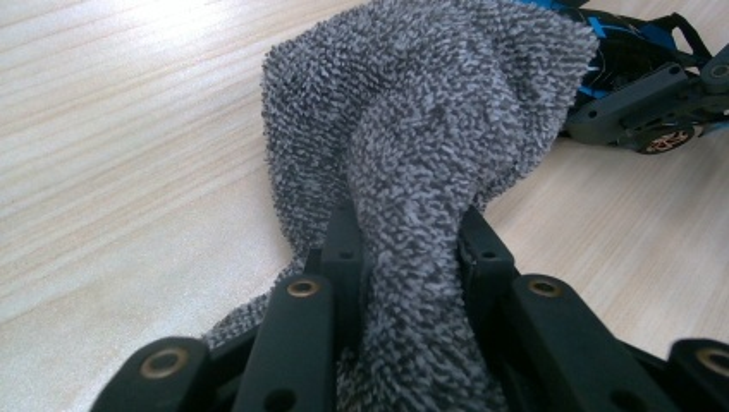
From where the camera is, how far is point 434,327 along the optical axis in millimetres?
67

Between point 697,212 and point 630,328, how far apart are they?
0.264 ft

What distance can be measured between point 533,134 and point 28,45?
18.0cm

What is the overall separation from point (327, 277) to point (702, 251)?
0.188 m

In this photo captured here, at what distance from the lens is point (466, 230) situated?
0.268 feet

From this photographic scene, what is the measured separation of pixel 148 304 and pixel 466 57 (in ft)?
0.373

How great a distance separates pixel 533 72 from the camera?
94mm

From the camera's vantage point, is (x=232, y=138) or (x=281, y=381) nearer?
(x=281, y=381)

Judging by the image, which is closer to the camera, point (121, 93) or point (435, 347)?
point (435, 347)

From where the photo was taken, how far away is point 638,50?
0.535 ft

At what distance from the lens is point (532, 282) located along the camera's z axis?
0.071 m

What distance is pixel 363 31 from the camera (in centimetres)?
9.6

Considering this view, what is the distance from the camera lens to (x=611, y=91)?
16.1 centimetres

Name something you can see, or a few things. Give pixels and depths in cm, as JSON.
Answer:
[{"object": "car", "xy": [640, 91], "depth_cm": 14.8}, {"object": "cloth", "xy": [430, 146], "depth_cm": 8.2}]

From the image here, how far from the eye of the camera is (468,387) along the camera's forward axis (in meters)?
0.062

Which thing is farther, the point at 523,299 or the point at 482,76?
the point at 482,76

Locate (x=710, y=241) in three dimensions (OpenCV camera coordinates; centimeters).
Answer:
(16.2, 1.6, 17.3)

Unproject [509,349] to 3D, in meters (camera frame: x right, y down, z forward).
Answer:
(0.026, 0.026, 0.067)
